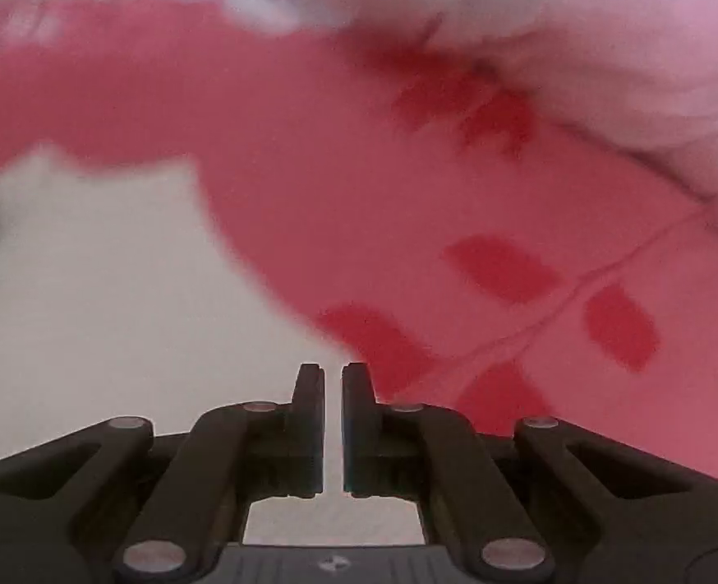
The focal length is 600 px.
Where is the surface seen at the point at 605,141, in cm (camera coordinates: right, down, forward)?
(14.2, -8.4, 32.9)

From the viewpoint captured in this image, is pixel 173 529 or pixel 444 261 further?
pixel 444 261

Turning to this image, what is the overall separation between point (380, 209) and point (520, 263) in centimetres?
7.1

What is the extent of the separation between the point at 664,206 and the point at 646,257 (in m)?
0.044

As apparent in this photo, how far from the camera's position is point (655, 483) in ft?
0.227

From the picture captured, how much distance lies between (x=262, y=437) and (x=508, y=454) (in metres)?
0.038

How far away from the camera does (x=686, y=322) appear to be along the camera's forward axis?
28.7 cm

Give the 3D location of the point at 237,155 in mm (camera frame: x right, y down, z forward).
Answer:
(-58, -65, 290)

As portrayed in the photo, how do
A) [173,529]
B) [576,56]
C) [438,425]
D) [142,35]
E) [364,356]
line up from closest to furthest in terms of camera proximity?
[173,529]
[438,425]
[364,356]
[576,56]
[142,35]

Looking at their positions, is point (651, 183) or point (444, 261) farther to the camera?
point (651, 183)

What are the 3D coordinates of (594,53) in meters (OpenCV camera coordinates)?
(0.115, -0.112, 0.270)

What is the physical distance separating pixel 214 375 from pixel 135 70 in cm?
19.9

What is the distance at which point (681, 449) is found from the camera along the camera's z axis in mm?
244

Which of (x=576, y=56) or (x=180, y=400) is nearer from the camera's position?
(x=180, y=400)

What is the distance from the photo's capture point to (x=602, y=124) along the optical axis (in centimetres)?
31.4

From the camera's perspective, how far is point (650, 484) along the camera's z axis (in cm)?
6.9

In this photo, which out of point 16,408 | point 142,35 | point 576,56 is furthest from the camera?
point 142,35

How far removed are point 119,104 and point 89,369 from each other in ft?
0.521

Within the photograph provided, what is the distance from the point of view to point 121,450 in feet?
0.260

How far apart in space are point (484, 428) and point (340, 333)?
67mm

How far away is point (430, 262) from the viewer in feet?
0.912

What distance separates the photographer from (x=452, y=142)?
1.088 feet

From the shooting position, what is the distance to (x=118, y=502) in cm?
7.4
